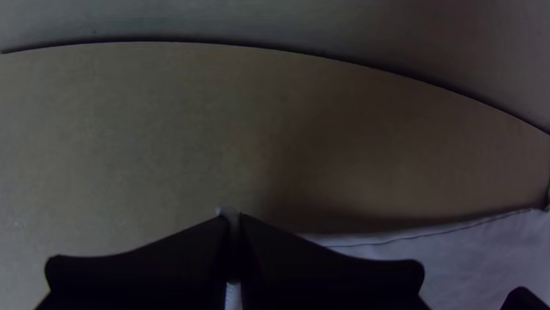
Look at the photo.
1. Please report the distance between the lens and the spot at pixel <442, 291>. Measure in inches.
Depth: 6 in.
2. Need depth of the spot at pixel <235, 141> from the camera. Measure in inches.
Maybe 6 in.
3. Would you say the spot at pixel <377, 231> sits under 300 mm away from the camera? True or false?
True.
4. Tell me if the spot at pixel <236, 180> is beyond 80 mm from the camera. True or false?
True.
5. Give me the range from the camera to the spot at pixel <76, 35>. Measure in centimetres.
17 cm.
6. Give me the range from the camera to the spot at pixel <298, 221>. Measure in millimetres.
It's about 153 mm away.
